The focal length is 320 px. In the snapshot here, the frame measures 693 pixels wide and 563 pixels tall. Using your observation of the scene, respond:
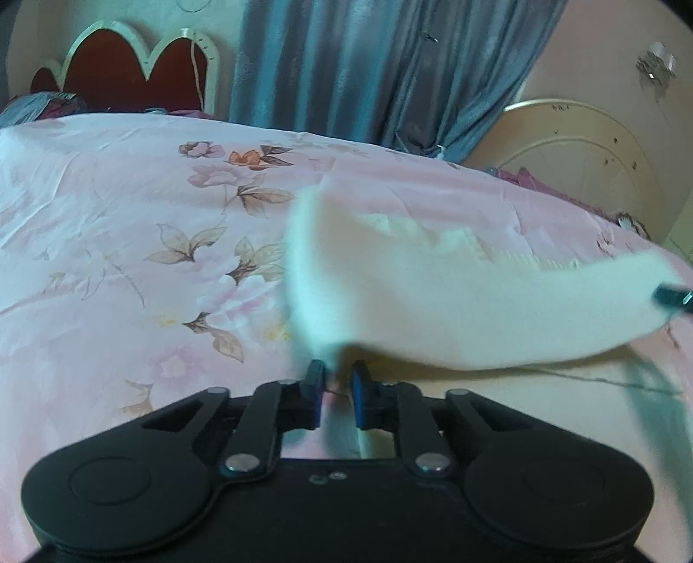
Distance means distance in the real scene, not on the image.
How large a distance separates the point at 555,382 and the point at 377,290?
136 millimetres

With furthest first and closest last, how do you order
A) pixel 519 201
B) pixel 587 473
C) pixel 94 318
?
1. pixel 519 201
2. pixel 94 318
3. pixel 587 473

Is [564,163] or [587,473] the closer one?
[587,473]

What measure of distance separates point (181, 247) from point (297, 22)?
1.368 meters

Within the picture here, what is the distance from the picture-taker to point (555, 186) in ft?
4.752

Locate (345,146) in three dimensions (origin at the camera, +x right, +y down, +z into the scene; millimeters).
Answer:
(8, -193, 391)

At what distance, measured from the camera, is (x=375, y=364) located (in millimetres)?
153

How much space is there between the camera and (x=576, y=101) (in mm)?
1113

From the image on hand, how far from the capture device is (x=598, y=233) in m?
0.427

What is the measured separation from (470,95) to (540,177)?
2.003 ft

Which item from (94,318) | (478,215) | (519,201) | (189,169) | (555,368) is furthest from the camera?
(519,201)

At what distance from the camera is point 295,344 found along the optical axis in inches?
6.52

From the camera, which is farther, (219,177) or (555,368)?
(219,177)

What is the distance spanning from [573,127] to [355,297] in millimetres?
1847

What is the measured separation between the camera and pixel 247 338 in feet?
0.532

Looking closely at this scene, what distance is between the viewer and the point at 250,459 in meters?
0.060

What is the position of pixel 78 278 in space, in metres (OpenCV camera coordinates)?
(-0.171, -0.011, 0.160)

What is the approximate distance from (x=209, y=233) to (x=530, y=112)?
1.685 meters

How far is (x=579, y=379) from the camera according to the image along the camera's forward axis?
0.179 m

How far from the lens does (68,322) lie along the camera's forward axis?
137 mm

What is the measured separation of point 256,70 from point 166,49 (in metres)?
0.506

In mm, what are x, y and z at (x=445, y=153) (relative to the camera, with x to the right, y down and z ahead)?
(503, -673, 1373)
